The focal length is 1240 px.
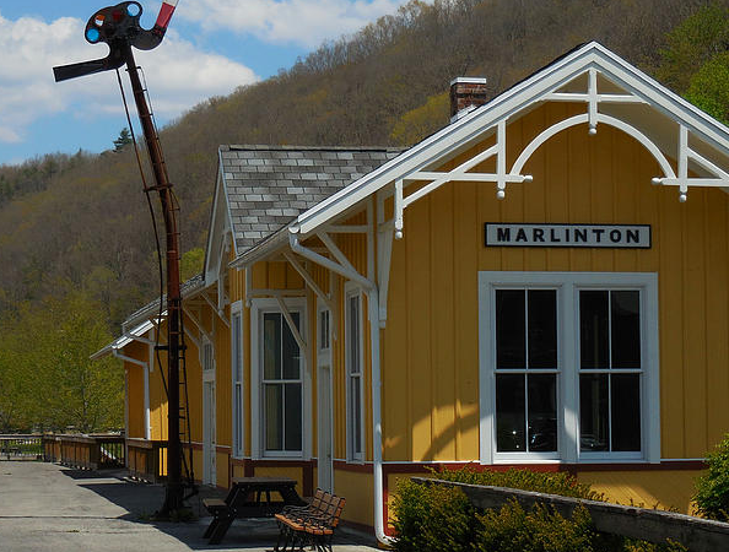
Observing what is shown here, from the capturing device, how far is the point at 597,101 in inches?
568

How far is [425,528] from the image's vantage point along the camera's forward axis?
12537 mm

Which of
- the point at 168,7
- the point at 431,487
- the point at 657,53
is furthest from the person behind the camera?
the point at 657,53

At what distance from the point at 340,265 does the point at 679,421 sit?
4.68 metres

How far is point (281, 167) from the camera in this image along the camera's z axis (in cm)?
2117

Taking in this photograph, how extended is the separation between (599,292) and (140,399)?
22160 mm

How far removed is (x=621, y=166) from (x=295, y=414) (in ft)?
22.3

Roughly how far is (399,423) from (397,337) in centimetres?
103

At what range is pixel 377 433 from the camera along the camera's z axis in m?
14.6

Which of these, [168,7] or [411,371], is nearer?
[411,371]

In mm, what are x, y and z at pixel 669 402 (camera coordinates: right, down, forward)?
(3771, 1573, 15429)

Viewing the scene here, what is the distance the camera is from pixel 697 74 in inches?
2318

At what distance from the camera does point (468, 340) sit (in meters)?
15.1

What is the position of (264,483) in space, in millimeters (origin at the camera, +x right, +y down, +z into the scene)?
(-1246, 2593, 15337)

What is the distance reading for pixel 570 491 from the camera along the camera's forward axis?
40.6ft

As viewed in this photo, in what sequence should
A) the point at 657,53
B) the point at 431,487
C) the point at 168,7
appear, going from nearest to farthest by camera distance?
the point at 431,487
the point at 168,7
the point at 657,53

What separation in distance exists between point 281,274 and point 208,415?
7908mm

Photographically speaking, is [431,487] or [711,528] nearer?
[711,528]

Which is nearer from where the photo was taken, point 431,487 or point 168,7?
point 431,487

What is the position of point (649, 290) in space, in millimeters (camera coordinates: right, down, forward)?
(3544, 177, 15515)

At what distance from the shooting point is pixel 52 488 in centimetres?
2791

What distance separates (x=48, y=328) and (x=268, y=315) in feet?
136

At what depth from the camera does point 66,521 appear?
1922 centimetres
